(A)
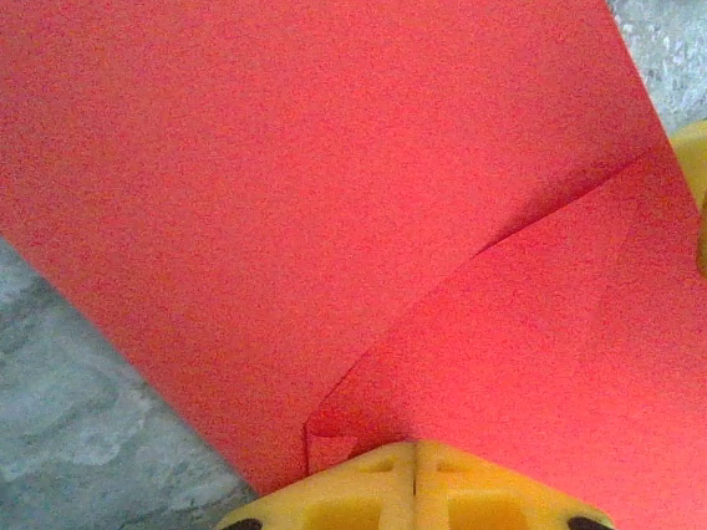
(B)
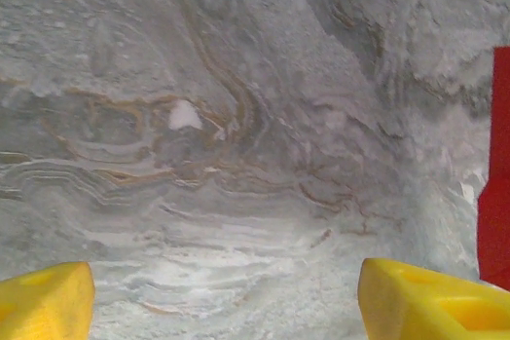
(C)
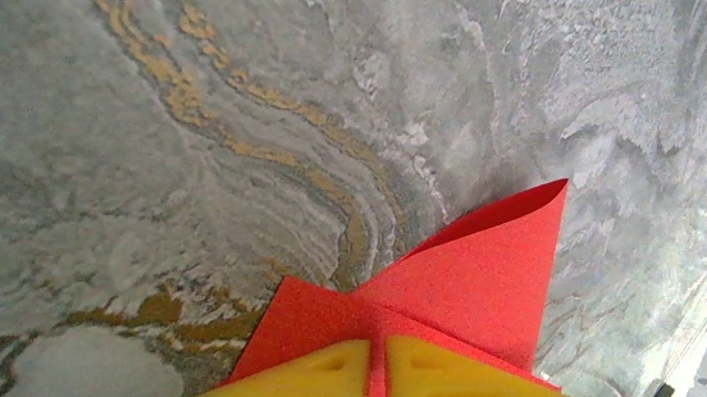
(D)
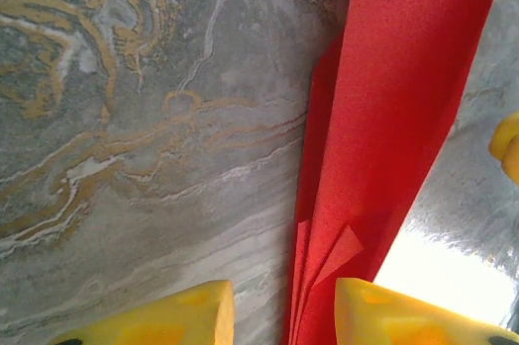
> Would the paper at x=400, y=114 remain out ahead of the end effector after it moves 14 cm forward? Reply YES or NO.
NO
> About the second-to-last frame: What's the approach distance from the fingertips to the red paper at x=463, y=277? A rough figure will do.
2 cm
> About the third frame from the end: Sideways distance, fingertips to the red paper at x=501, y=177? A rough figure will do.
22 cm to the right
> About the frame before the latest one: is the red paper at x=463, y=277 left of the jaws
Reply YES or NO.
NO
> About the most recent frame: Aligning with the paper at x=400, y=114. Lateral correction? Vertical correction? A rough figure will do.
4 cm to the right, 2 cm up
